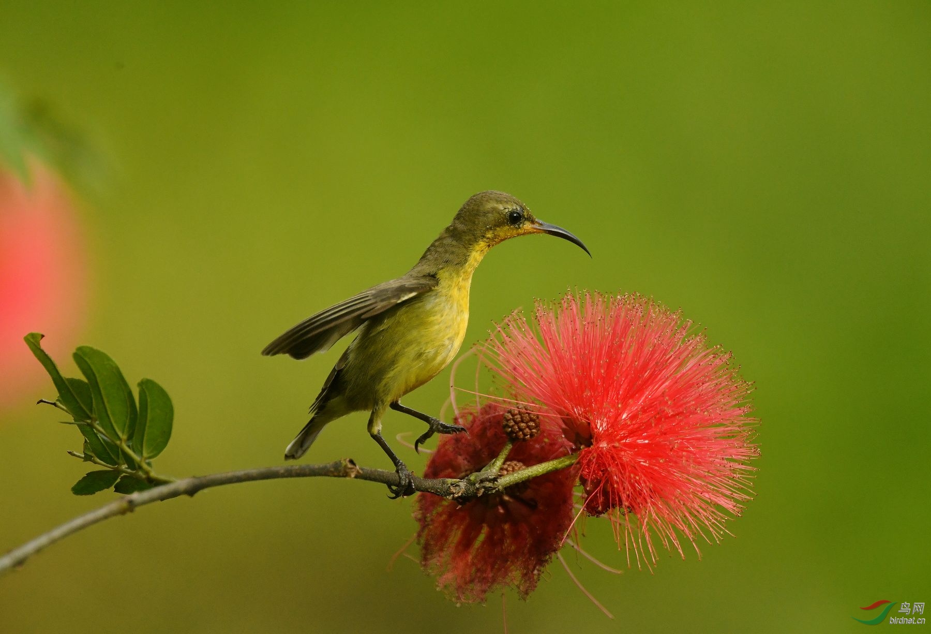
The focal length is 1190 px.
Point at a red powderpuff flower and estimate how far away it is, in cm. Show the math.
Location: (637, 412)
Edge pixels: (541, 305), (725, 532)
Span in pixels = √((725 - 541)² + (532 - 305)²) = 292 px
Real span ≈ 7.4 cm
Distance from the camera = focal length · real span / span in pixels = 1190 · 7.4 / 292 = 30.2 cm
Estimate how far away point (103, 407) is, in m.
0.26
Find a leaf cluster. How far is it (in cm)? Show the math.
Location: (111, 420)
Edge pixels: (36, 333), (152, 485)
Span in pixels = √((152 - 36)² + (485 - 333)²) = 191 px
Real span ≈ 4.1 cm
Distance from the camera = focal length · real span / span in pixels = 1190 · 4.1 / 191 = 25.5 cm
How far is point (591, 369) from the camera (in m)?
0.30
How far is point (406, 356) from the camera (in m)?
0.32
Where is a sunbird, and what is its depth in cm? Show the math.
Location: (407, 326)
Edge pixels: (289, 457), (516, 200)
Span in pixels = √((516 - 289)² + (457 - 200)²) = 343 px
Real span ≈ 9.4 cm
Distance from the camera = focal length · real span / span in pixels = 1190 · 9.4 / 343 = 32.6 cm
